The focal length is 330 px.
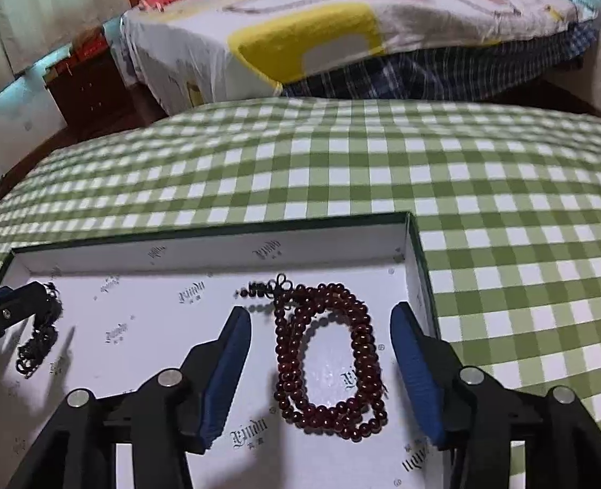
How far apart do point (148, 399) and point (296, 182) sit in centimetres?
18.6

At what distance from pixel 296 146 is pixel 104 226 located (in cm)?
18.3

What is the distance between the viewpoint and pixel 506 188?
0.644 feet

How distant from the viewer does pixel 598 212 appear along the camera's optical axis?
16.7 cm

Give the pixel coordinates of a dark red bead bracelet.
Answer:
(329,358)

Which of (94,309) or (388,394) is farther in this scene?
(94,309)

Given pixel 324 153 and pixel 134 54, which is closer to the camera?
pixel 324 153

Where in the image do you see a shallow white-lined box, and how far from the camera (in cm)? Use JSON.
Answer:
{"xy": [222, 248], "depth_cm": 18.2}

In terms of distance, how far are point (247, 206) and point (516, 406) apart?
20.5 centimetres

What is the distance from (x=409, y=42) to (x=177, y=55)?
1.379ft

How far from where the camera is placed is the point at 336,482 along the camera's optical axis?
11.3cm

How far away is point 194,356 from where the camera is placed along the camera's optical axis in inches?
3.49

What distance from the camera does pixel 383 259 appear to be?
0.175 metres

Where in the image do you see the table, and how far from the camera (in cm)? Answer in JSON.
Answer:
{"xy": [571, 240], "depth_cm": 16.1}

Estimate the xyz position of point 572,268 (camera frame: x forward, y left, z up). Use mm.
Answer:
(149, -165, -17)

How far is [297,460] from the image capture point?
0.123m

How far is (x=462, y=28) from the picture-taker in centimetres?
45.9

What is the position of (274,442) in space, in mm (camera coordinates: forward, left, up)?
(130, 13, -90)

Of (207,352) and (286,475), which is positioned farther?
(286,475)

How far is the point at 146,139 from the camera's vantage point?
0.337 metres
